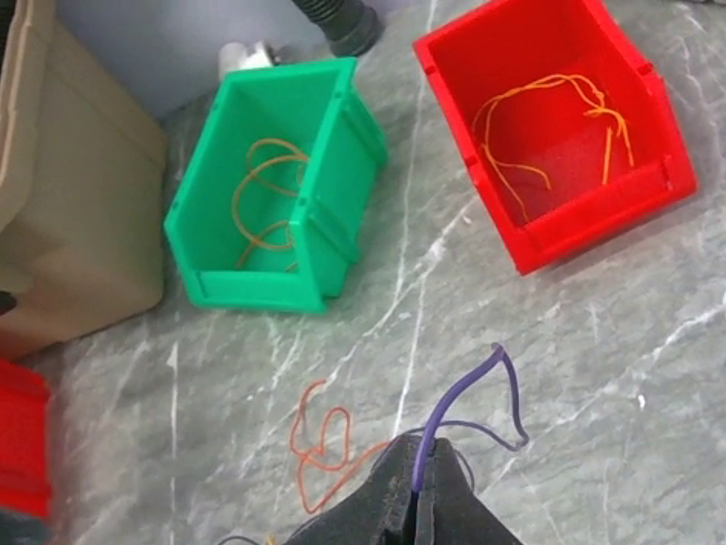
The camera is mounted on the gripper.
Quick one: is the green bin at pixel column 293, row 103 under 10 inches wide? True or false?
true

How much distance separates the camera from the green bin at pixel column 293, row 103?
about 0.521 metres

